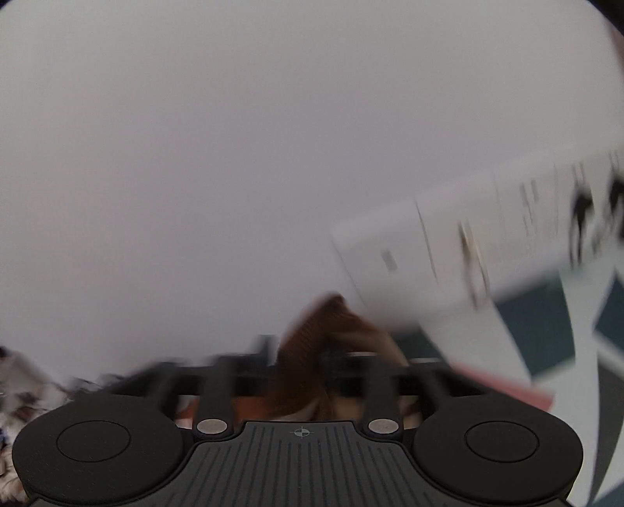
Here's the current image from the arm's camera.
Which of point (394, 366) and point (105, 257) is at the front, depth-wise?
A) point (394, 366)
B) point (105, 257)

A) point (394, 366)

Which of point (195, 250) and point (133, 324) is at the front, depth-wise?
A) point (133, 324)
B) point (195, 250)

B) point (195, 250)

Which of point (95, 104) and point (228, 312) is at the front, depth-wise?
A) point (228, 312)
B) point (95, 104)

B) point (95, 104)

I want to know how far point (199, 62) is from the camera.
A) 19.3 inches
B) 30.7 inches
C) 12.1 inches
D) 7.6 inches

D) 7.6 inches

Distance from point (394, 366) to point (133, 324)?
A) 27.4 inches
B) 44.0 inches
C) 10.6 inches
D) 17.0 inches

D) 17.0 inches

